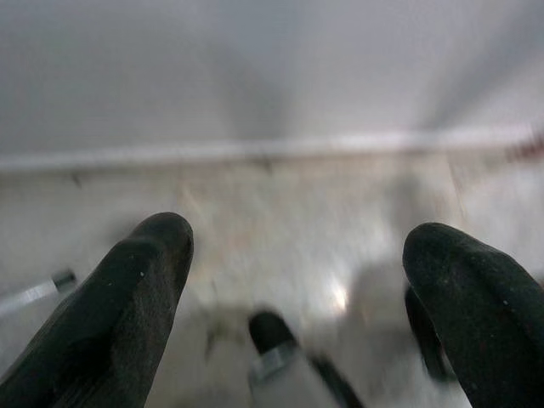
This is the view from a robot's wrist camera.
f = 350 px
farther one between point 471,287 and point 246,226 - Point 246,226
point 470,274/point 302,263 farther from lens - Point 302,263
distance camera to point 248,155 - 25 in
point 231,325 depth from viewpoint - 26 in
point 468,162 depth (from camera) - 29 in
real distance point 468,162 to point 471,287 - 30 in
